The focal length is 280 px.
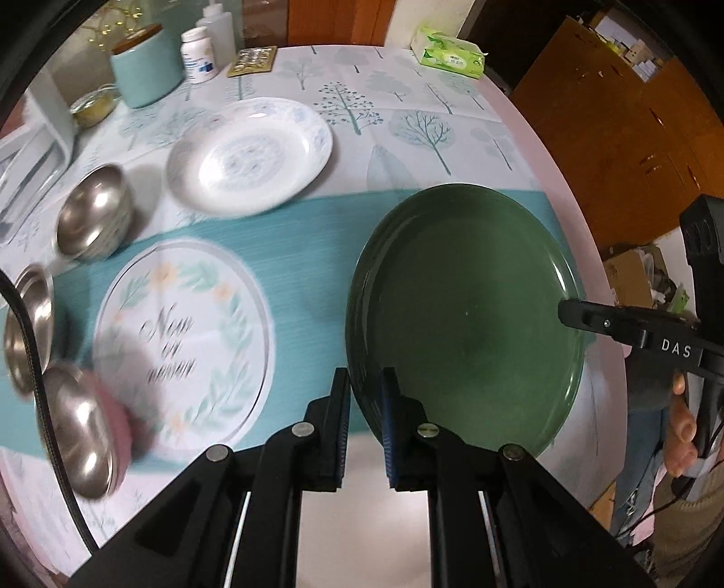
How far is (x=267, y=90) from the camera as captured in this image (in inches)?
11.36

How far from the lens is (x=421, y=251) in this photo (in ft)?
0.481

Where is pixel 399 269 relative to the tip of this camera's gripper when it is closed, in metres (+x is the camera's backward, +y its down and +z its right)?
(-0.012, -0.054, 0.021)

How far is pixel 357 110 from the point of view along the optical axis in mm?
299

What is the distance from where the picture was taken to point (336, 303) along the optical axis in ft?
0.779

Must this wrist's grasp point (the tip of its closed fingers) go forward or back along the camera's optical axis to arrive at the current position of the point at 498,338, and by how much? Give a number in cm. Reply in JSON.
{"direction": "forward", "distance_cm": 2.5}

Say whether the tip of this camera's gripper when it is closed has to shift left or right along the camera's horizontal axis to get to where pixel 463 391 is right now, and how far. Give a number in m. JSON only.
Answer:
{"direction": "right", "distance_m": 0.059}

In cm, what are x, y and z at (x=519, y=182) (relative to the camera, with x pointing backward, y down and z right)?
(-31.9, -17.7, 22.5)

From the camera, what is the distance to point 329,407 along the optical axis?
92 millimetres

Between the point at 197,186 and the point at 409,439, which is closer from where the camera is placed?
the point at 409,439

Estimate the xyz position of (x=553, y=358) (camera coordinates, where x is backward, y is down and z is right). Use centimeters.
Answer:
(-16.0, 3.7, 13.6)

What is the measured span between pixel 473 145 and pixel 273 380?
0.381 metres

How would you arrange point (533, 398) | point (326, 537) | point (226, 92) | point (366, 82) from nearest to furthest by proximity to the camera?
point (533, 398) < point (326, 537) < point (226, 92) < point (366, 82)

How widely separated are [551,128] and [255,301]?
2.008m

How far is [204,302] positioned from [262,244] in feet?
0.243

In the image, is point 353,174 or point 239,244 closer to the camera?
point 239,244

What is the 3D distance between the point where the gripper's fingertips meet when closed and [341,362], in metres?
0.098

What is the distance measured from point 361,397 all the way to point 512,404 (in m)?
0.104

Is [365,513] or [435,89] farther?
[435,89]

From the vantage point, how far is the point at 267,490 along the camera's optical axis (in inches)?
2.04

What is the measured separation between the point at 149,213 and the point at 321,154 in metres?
0.198

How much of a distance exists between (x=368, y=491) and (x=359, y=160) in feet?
1.078

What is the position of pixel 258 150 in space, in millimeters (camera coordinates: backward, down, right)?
(-261, -175, -114)

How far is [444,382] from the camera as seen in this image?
144mm

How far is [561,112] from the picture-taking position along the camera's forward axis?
106.8cm

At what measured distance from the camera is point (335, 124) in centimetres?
28.6

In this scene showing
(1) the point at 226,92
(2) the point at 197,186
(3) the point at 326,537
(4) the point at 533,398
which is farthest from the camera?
(1) the point at 226,92
